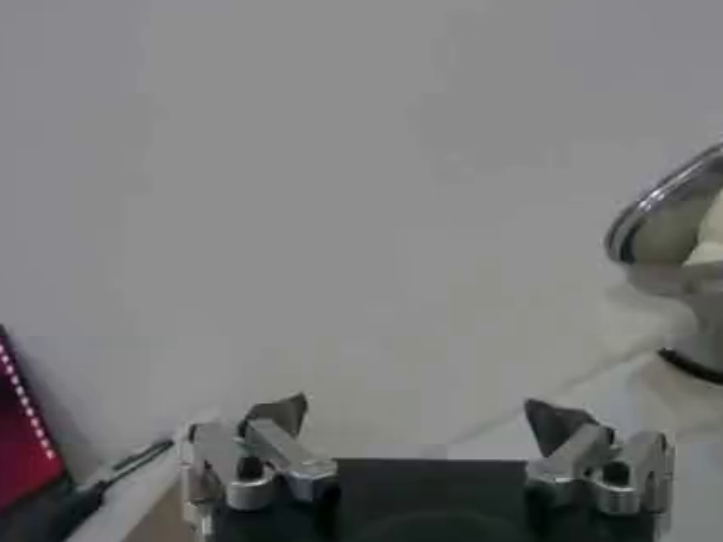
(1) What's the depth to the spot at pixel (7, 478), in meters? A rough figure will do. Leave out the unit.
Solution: 0.84
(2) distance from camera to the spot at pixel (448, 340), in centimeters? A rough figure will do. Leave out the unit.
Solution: 72
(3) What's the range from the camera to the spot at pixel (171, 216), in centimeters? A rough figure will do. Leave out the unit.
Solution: 77
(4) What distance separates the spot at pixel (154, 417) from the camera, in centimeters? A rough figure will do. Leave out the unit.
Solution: 83
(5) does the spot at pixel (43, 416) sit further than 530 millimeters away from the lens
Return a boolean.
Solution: True
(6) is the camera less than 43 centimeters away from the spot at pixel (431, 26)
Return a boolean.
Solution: False
